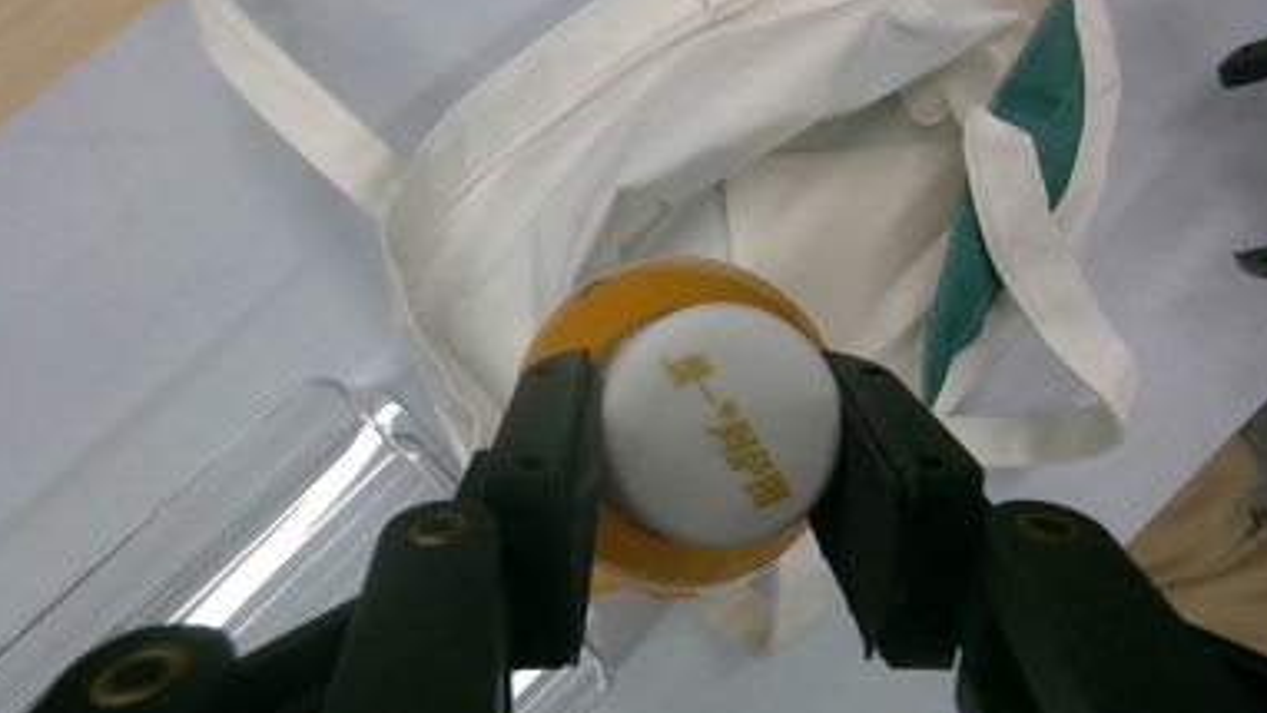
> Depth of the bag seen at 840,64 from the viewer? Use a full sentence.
The depth of the bag seen at 840,64 is 26.4 centimeters.
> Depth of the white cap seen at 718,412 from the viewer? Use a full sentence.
The depth of the white cap seen at 718,412 is 9.1 centimeters.
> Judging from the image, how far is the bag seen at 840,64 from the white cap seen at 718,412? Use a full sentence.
The distance of the bag seen at 840,64 from the white cap seen at 718,412 is about 21.8 centimeters.
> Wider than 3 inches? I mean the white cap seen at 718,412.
No
